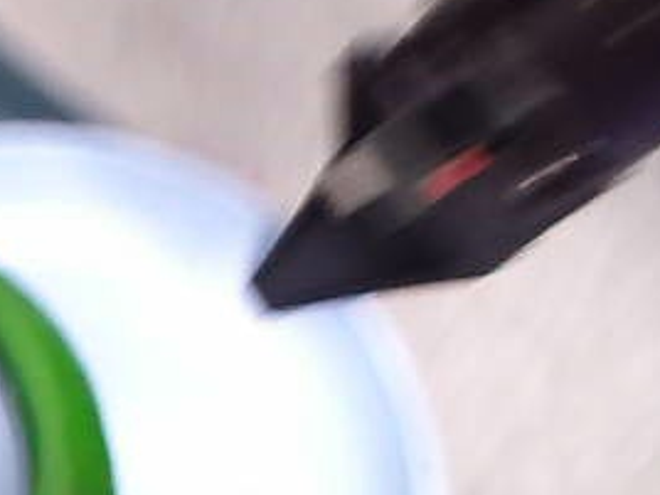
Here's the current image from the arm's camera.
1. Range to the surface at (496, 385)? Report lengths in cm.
Roughly 46 centimetres
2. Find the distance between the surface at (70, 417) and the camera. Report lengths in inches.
Roughly 11 inches
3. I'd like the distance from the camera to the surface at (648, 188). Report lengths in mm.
Roughly 540 millimetres
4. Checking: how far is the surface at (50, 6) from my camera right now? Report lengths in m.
Roughly 0.51 metres
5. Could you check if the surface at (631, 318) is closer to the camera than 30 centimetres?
No
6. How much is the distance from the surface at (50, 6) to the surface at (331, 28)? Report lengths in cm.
Roughly 13 centimetres
